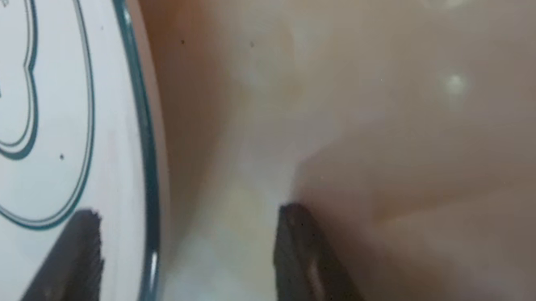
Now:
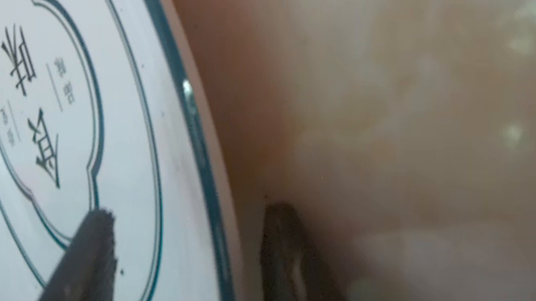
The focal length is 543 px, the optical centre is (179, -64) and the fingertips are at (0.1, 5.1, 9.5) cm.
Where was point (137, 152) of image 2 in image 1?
[67, 33]
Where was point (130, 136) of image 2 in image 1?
[60, 19]
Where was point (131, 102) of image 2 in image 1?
out of view
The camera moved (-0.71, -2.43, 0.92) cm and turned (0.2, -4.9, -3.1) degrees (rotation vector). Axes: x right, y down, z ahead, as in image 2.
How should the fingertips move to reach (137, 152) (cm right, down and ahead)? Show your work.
In image 1: (67, 33)
Lens distortion: small
With the camera's turn undone = (67, 33) rotated by (-0.2, 4.9, 3.1) degrees = (110, 29)
Parallax in y = 29 - 152 = -123 px
Pixels from centre = 29 - (-64) = 93 px
Depth = (focal length * move down - pixels from centre * move ahead) / parallax = (543 * (-2.43) - 93 * 0.92) / (-123) = (-1319.49 - 85.56) / (-123) = -1405.05 / (-123) = 11.4 cm
Right of the camera ≈ -0.9 cm
Down from the camera ≈ 4.3 cm
Offset = (right, down, depth) - fingertips = (-0.9, 4.3, 11.4) - (0.1, 5.1, 9.5) = (-1.0, -0.8, 1.9) cm
Would the fingertips close on that exact spot? no
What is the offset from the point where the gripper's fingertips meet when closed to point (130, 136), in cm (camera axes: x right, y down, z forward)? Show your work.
In image 1: (60, 19)
Lens distortion: small
With the camera's turn undone = (60, 19) rotated by (-0.2, 4.9, 3.1) degrees = (104, 14)
Parallax in y = 14 - 136 = -122 px
Pixels from centre = 14 - (-64) = 78 px
Depth = (focal length * move down - pixels from centre * move ahead) / parallax = (543 * (-2.43) - 78 * 0.92) / (-122) = (-1319.49 - 71.76) / (-122) = -1391.25 / (-122) = 11.4 cm
Right of the camera ≈ -1.0 cm
Down from the camera ≈ 3.9 cm
Offset = (right, down, depth) - fingertips = (-1.0, 3.9, 11.4) - (0.1, 5.1, 9.5) = (-1.1, -1.2, 1.9) cm
Would the fingertips close on that exact spot? no
